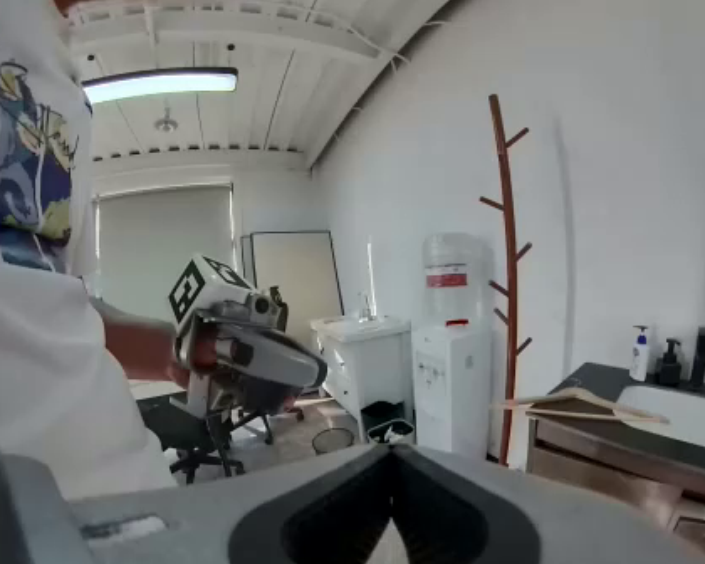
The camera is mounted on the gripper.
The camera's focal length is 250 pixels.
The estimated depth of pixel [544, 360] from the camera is 0.83 m.
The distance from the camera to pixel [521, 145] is 0.89 m.
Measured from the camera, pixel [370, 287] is 2.29 m away.
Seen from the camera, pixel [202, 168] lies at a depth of 3.08 m.
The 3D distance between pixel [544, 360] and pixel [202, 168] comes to 3.99 m.
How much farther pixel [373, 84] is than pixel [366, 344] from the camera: 0.40 m.
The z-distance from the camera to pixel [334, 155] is 2.94 m.
